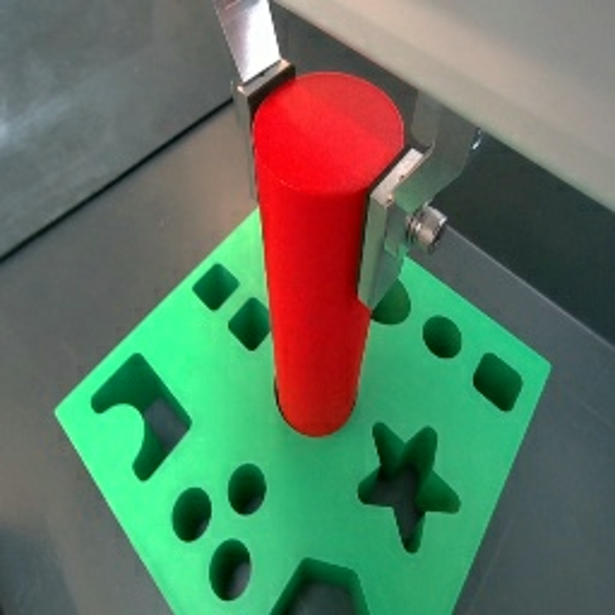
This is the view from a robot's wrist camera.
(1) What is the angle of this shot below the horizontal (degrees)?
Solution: 53 degrees
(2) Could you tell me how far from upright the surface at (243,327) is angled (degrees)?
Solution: 1 degree
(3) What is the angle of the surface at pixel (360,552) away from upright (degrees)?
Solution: 90 degrees
